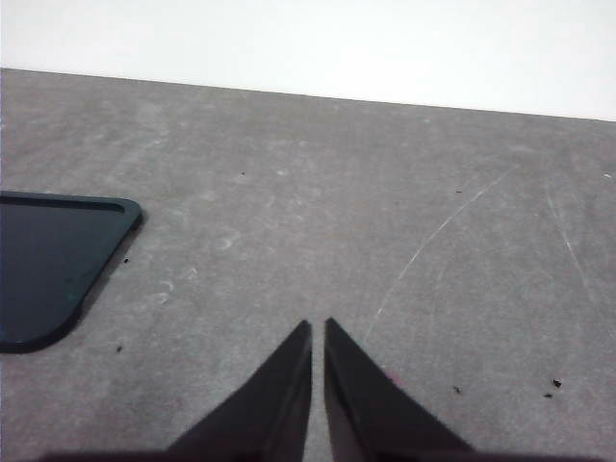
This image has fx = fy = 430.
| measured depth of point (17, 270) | 298 millimetres |
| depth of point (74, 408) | 223 millimetres |
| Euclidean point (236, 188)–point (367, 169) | 150 millimetres |
